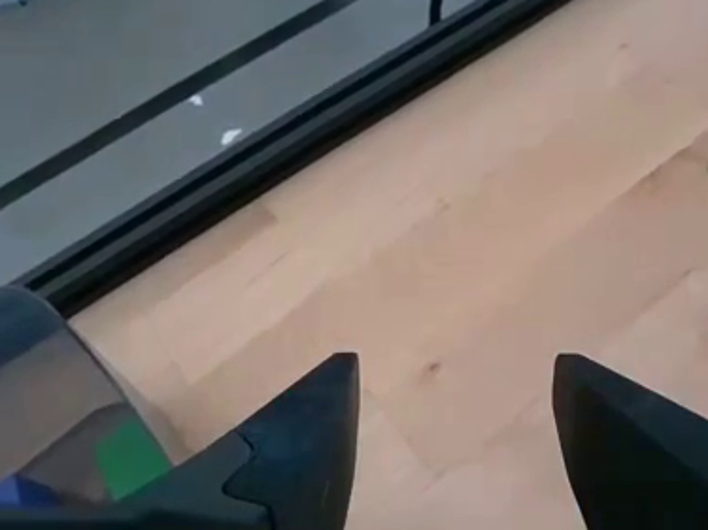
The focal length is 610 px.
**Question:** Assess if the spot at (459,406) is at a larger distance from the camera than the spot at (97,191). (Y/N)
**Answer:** N

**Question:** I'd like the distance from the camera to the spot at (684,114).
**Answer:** 29.1 cm

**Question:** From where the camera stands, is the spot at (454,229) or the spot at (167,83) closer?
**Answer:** the spot at (454,229)

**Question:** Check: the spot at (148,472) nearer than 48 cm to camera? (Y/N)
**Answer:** Y

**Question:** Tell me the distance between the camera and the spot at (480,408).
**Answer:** 23.6 cm

